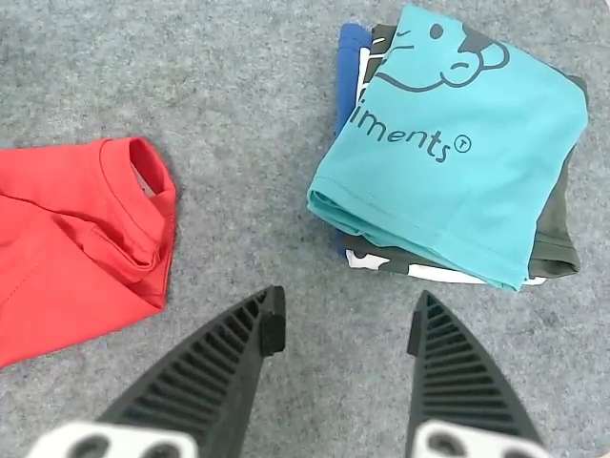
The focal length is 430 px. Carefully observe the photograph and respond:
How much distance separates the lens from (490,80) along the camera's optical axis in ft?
0.946

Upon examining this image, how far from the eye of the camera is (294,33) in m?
0.342

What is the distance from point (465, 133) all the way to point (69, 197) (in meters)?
0.253

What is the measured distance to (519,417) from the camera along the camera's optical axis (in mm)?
82

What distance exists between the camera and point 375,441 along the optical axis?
0.924ft

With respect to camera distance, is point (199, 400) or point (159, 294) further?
point (159, 294)

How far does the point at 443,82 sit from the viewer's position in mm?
290

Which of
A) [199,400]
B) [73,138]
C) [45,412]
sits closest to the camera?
[199,400]

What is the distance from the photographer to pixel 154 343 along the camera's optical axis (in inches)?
10.72

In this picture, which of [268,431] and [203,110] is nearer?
[268,431]

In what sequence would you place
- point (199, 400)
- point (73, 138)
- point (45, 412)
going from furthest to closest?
point (73, 138), point (45, 412), point (199, 400)

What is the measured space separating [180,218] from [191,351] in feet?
0.690

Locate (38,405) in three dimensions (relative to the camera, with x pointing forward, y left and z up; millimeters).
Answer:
(253, 163, -103)

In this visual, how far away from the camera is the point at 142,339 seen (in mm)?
271

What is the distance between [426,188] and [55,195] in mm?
230

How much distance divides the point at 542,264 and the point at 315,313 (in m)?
0.149

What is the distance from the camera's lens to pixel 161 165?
0.282m

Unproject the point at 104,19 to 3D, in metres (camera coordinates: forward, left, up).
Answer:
(0.315, 0.154, 0.154)

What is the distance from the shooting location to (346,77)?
312mm

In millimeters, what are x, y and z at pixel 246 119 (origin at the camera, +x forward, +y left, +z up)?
(317, 50, 81)

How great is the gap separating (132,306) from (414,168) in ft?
0.639

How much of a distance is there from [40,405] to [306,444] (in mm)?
161

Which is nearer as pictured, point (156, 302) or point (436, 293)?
point (156, 302)
